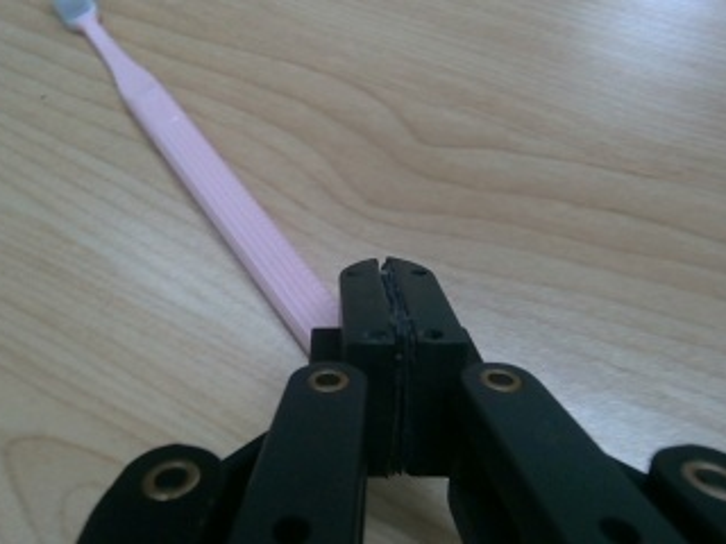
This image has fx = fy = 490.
The point at (225, 366) appears at a camera distance of 4.5 inches.
The depth at the point at (166, 57) is 6.6 inches.
Between the point at (166, 57) and the point at (189, 82), the distance is 0.7 inches.
The depth of the point at (134, 141) is 5.9 inches.
From the viewpoint of this photo, the point at (10, 232) is 5.4 inches away.
Measured from the camera, the farther of the point at (189, 82) and the point at (477, 270) is the point at (189, 82).
A string stretched from the point at (477, 270) to the point at (225, 366) would measure 2.6 inches.
The distance between the lens and the point at (103, 71) is 6.5 inches.
